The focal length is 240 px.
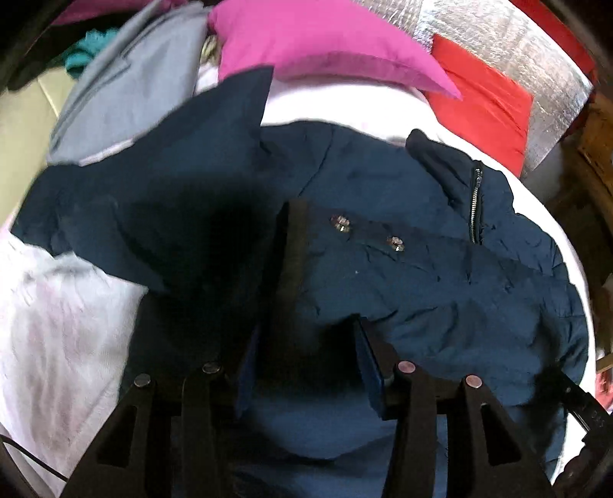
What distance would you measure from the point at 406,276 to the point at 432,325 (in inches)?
1.54

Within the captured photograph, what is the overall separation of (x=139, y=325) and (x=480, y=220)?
1.037 ft

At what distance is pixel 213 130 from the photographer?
0.111m

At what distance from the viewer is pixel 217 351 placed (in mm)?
100

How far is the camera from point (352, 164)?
0.206 m

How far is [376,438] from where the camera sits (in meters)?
0.107

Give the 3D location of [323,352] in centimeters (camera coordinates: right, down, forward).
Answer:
(0.9, 4.5, 11.2)

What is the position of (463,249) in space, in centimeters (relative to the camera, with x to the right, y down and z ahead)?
(13.9, -1.1, 17.5)

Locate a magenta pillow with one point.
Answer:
(326,41)

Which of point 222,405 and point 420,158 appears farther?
point 420,158

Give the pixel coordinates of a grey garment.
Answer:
(127, 87)

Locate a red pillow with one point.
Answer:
(482, 102)

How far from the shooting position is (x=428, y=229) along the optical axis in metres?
0.191

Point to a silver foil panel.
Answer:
(510, 46)

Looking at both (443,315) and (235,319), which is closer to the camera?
(235,319)

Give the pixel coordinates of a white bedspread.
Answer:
(56,337)

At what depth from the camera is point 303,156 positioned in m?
0.195

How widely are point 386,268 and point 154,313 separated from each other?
0.437ft

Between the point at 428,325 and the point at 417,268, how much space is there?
38mm

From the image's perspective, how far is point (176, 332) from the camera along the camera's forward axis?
3.97 inches

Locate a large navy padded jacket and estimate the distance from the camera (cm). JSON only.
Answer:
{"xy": [440, 276], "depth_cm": 14.9}

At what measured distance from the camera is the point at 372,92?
0.958 feet

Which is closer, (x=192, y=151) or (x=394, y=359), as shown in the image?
(x=394, y=359)
